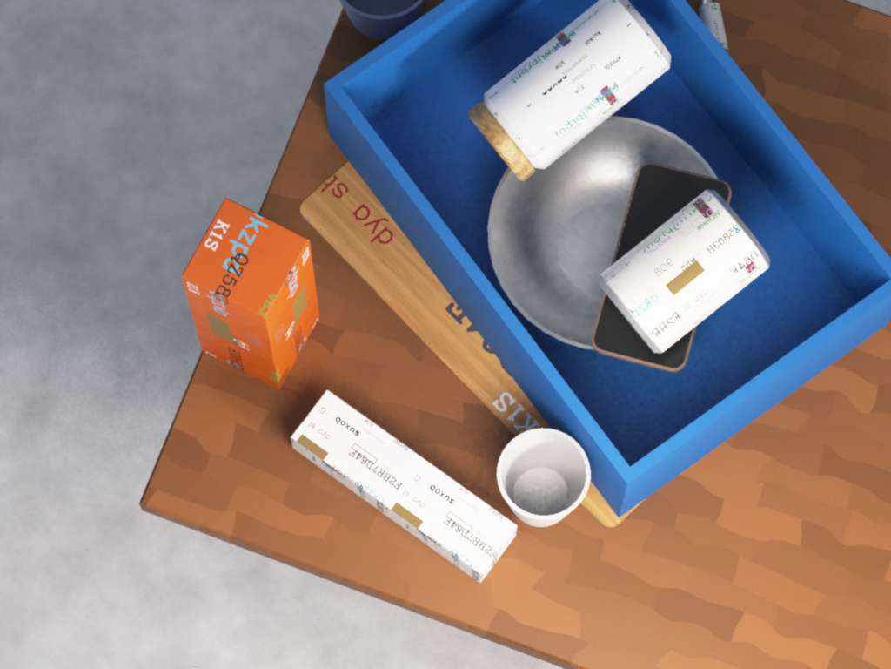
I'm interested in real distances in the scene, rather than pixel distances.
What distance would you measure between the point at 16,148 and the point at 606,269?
3.199 ft

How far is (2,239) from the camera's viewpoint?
318.1cm

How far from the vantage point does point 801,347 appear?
93.88 inches

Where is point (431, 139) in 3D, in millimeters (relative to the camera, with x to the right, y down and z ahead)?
(-11, -153, 2549)

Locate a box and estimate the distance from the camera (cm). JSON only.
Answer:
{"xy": [404, 486], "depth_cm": 244.1}

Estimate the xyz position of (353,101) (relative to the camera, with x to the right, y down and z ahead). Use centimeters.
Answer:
(-7.0, -17.8, 248.8)

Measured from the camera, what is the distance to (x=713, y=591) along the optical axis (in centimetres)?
245.9

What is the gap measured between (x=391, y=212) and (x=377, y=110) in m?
0.085

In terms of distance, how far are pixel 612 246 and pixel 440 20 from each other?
226 mm

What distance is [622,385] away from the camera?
249.7 centimetres

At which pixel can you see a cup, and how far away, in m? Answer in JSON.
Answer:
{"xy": [543, 476], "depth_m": 2.478}

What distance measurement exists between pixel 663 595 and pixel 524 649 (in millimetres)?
113

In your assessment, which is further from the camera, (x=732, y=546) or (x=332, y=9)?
(x=332, y=9)

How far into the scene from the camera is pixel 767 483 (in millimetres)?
2481

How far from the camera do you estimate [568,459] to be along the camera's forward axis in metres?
2.440

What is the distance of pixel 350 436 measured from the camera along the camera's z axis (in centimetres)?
245.1

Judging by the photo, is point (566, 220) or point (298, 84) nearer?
point (566, 220)

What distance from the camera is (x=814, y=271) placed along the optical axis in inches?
99.27

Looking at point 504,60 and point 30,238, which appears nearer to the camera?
point 504,60
